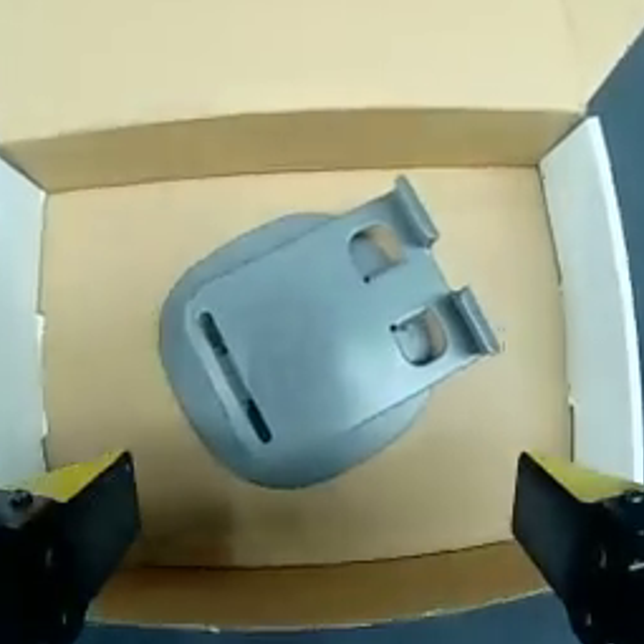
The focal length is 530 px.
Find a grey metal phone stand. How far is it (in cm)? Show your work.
Position in the image: (309, 337)
Endpoints: (185, 413), (438, 271)
Span in pixels = √((438 - 185)² + (413 - 271)²) = 290 px
Physical span ≈ 10.0 cm
Depth = focal length · physical span / span in pixels = 530 · 10.0 / 290 = 18.3 cm
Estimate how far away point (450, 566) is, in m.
0.157
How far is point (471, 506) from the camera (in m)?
0.170
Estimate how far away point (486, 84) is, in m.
0.156
